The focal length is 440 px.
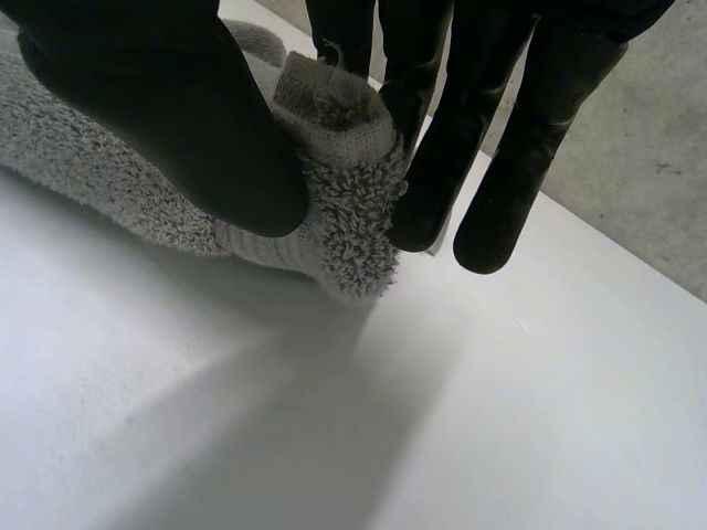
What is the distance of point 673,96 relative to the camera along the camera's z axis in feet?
1.665

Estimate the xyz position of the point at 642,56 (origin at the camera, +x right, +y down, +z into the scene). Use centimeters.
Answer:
(34.7, -24.3, 51.0)

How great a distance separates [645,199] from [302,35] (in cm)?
57.2

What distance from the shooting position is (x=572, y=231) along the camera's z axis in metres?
0.527

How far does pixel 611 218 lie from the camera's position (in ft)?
1.931

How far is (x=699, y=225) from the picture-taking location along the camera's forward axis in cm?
53.9

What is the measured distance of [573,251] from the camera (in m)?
0.482

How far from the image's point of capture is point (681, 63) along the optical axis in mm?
493

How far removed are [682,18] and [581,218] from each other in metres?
0.249

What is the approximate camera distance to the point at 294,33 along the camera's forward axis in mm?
713

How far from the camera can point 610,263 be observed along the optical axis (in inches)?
19.67

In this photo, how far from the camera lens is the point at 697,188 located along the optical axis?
0.526m

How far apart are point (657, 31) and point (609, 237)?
0.253 meters

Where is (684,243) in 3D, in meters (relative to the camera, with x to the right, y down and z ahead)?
(0.430, -0.023, 0.553)

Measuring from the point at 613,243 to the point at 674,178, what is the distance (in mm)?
104

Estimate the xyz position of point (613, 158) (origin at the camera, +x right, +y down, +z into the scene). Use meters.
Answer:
(0.344, -0.134, 0.563)

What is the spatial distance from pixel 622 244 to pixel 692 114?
0.572 feet
